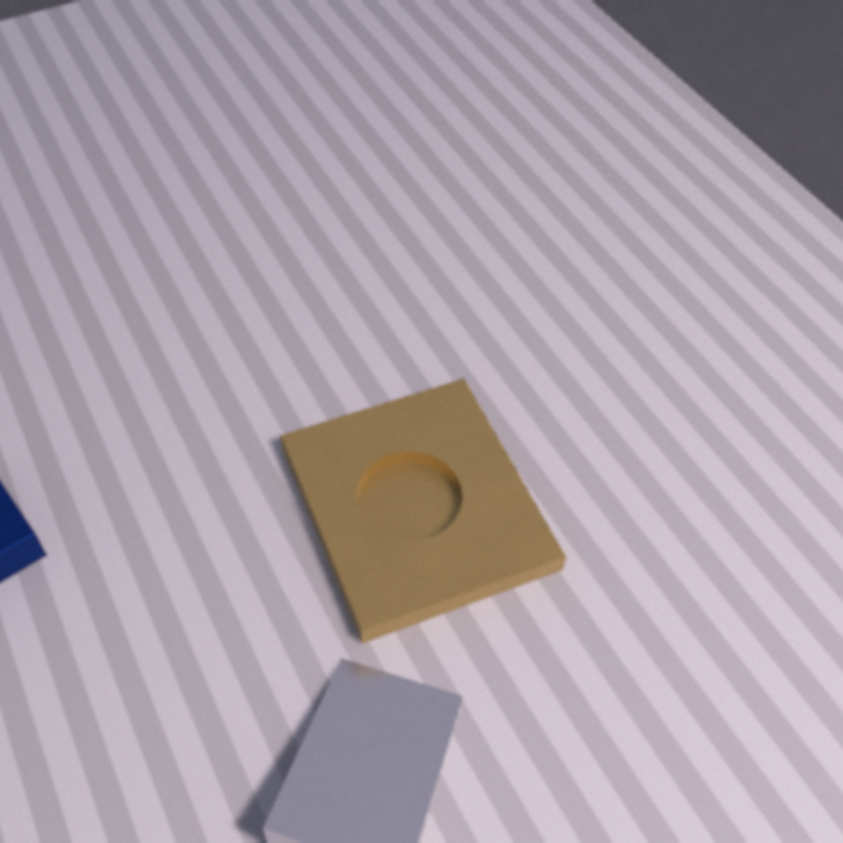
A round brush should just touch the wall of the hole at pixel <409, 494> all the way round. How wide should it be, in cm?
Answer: Approx. 3.8 centimeters.
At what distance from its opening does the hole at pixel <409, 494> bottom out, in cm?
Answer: Approx. 0.7 centimeters.
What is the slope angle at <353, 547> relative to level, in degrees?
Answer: Approx. 0 deg.
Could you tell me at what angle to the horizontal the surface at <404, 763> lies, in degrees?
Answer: Approx. 18 deg.
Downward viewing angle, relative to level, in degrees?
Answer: Approx. 53 deg.
